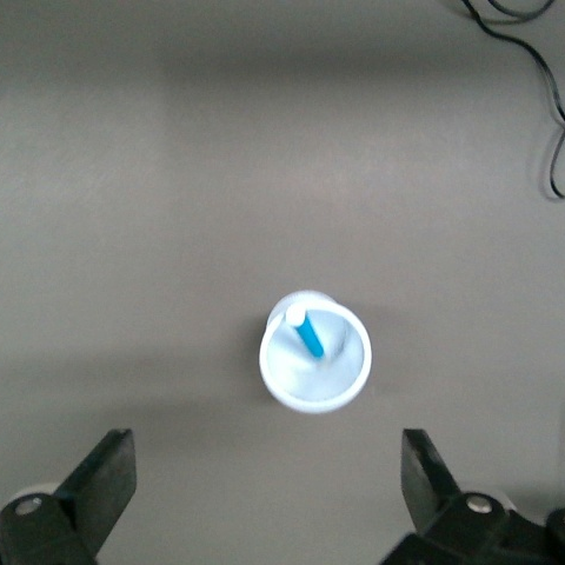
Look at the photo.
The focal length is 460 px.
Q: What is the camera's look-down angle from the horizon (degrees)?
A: 84°.
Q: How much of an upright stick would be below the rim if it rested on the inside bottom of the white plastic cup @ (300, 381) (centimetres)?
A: 9 cm.
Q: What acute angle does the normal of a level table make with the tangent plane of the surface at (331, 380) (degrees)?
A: 3°.
